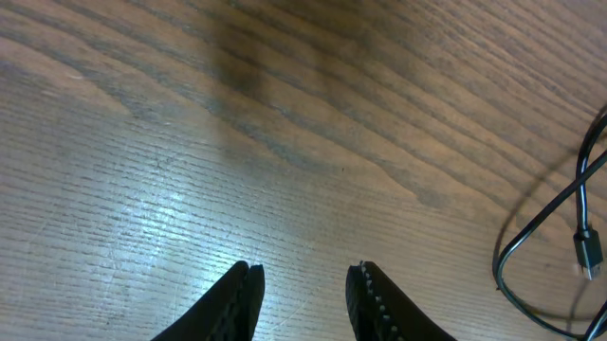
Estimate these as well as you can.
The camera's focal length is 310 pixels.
What's the 3D distance pixel <381, 223> to pixel <539, 98>, in mm? Leave out the unit.
125

distance camera pixel <340, 31>
Report lengths in mm. Leave out the unit.
154

Can you tell how far pixel <381, 223> is from the camera, in mm? Leave out the unit.
186

